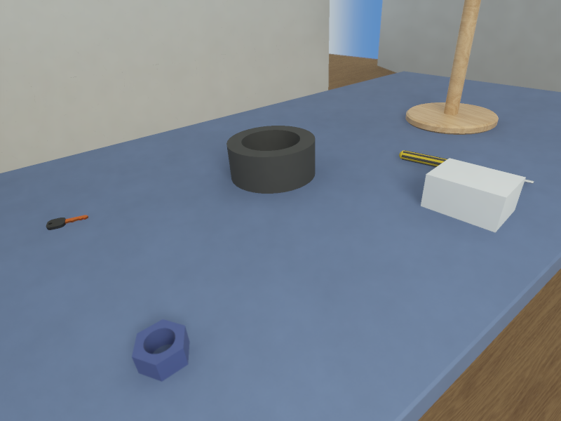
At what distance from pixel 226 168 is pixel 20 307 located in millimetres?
291

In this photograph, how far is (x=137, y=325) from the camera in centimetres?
26.7

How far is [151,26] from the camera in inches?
34.19

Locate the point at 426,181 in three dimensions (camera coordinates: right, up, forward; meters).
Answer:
(0.154, 0.031, 0.373)

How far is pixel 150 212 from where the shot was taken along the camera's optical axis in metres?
0.410

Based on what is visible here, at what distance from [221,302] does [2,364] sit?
15.3cm

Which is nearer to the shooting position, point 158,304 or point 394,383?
point 394,383

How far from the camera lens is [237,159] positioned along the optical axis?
428 millimetres

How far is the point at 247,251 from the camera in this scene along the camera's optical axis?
1.109ft

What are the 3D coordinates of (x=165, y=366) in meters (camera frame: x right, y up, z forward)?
(-0.073, -0.098, 0.224)

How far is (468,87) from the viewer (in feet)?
2.691

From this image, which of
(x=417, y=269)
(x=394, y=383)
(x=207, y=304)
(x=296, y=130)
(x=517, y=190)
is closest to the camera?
(x=394, y=383)

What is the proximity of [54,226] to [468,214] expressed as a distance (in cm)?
43.8

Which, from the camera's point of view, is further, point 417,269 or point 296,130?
point 296,130

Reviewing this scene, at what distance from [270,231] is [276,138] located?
0.585ft

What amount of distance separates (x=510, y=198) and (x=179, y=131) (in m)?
0.536

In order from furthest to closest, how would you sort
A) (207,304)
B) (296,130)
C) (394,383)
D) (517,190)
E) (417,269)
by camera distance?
(296,130) > (517,190) > (417,269) > (207,304) > (394,383)

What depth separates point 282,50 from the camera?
3.662 feet

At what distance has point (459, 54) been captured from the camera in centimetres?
56.3

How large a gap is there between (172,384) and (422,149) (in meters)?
0.455

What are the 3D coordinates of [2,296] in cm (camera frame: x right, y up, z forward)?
(-23.7, -7.3, 30.3)

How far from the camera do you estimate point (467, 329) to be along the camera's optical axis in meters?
0.249
